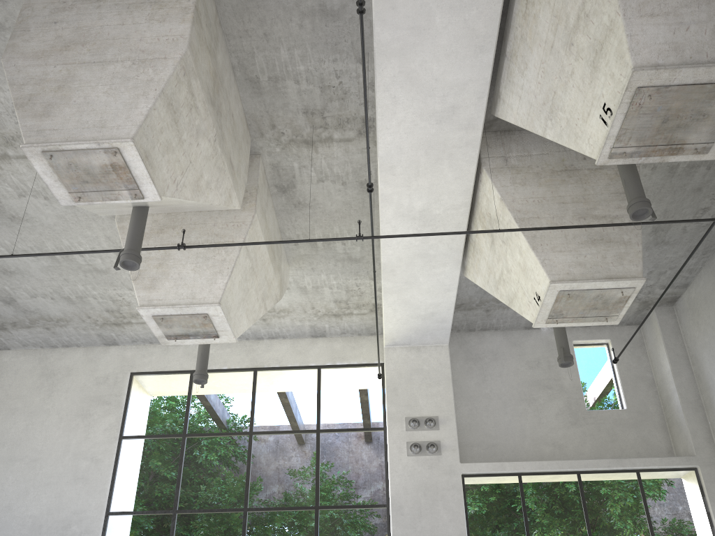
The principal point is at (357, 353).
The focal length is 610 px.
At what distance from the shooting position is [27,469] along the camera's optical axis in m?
13.4

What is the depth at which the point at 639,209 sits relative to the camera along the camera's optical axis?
6.32m

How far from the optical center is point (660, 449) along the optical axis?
1285 centimetres

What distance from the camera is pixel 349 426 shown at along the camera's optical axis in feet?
110

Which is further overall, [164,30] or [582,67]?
[164,30]

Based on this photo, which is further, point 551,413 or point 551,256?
point 551,413

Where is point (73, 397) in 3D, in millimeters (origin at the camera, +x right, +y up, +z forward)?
(-6558, -1022, 14171)

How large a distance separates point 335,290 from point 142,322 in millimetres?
4567

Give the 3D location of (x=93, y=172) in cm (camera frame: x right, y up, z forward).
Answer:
(-253, 174, 588)

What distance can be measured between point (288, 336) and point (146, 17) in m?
8.63

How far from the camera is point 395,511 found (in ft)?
38.6

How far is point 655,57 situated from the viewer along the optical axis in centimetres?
525

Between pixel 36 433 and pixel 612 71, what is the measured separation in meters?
13.3

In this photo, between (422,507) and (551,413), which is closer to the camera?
(422,507)

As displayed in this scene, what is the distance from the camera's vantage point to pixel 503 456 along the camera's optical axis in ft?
42.5

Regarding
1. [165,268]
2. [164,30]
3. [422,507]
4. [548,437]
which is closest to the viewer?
[164,30]

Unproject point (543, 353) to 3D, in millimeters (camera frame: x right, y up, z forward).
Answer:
(4262, -5, 14048)

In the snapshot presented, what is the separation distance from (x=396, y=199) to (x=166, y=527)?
2127 centimetres

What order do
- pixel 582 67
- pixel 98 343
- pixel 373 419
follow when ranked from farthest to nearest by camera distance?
pixel 373 419 → pixel 98 343 → pixel 582 67

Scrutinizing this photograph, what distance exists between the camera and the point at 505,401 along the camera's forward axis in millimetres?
13549

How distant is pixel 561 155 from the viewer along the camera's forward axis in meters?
8.85

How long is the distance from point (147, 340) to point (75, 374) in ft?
6.06

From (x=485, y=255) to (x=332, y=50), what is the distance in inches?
151
